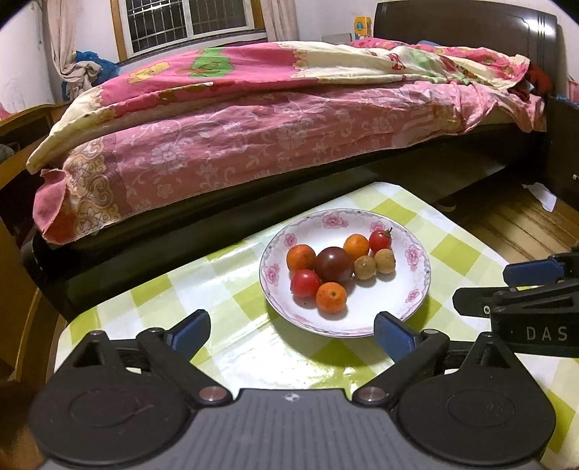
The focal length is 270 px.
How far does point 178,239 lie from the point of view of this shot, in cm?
~31.6 cm.
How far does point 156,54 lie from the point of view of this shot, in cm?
~177.9 cm.
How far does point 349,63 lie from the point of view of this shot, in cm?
~37.3 cm.
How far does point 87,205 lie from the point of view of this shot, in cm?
~24.9 cm.
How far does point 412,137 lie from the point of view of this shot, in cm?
~41.2 cm.
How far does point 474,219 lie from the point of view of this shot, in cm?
~75.0 cm.
